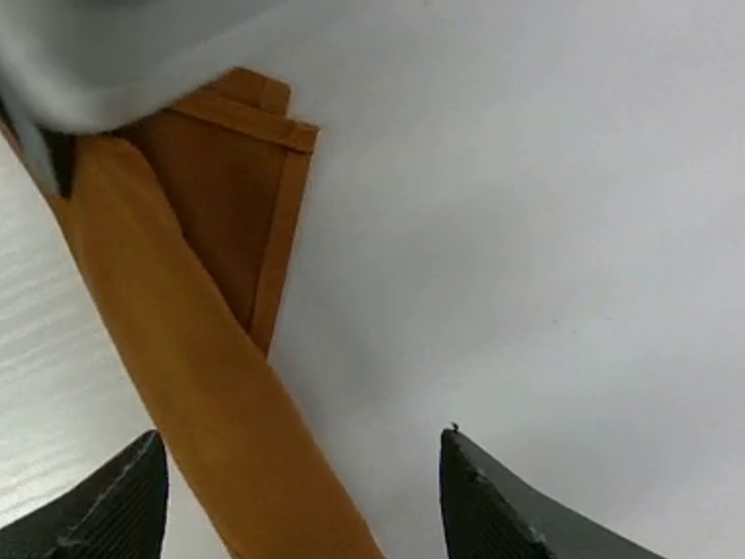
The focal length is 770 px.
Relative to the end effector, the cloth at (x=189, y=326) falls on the left.
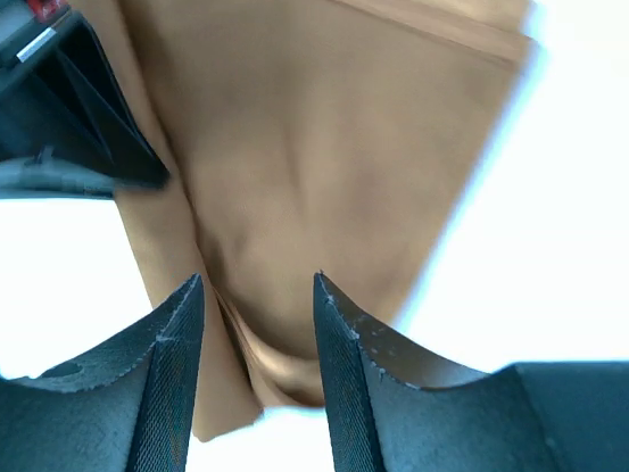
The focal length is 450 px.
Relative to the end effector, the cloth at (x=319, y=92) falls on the right.
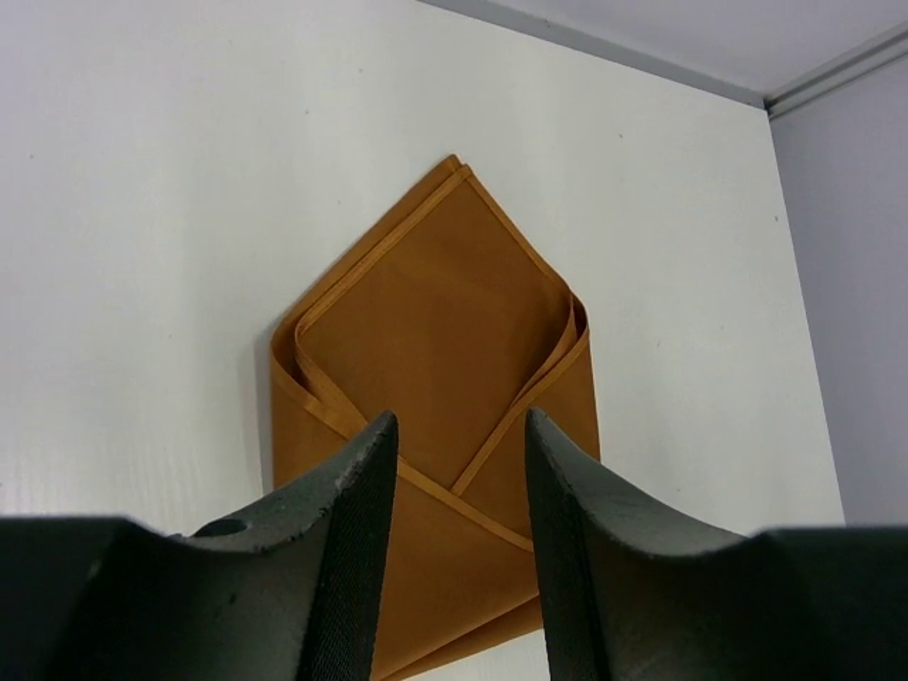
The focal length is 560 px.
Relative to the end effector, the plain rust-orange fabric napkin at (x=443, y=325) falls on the left.
